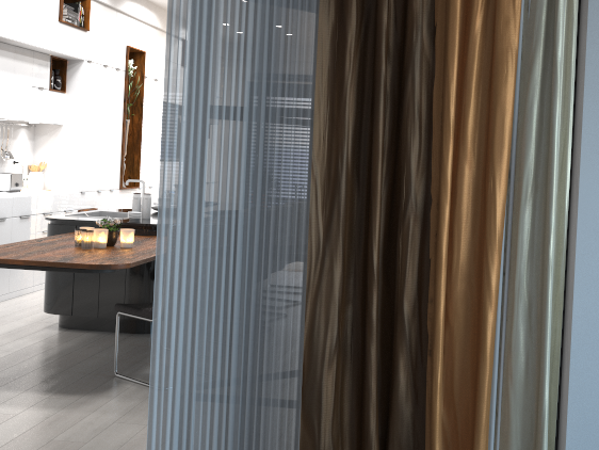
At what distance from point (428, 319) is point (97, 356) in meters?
4.20

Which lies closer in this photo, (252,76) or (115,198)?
(252,76)

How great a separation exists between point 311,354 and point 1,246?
377 cm

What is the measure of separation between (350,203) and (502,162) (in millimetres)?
494

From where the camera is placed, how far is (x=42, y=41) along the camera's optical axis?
9302mm

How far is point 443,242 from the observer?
2.93 metres

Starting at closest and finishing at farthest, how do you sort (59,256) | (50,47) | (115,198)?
(59,256) < (50,47) < (115,198)

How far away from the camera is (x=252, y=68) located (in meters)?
3.13

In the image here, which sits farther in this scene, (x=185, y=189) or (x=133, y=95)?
(x=133, y=95)

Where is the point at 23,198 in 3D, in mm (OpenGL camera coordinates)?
(-2609, 256, -9188)

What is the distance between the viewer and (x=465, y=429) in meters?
2.99

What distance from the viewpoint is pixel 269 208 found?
3141mm

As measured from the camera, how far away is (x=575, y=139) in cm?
316

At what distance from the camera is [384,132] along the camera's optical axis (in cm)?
294

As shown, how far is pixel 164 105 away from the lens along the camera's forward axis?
10.4 ft

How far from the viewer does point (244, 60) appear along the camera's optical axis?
123 inches

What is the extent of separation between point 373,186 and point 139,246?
152 inches

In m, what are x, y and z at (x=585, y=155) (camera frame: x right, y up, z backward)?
(0.92, 0.22, -2.99)

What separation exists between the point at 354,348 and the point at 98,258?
121 inches

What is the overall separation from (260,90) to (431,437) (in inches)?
48.8

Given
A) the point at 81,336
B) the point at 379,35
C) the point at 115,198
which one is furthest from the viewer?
the point at 115,198

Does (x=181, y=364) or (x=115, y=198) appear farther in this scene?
(x=115, y=198)

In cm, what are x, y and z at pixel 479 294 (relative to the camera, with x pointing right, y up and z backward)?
(56, -22, -296)
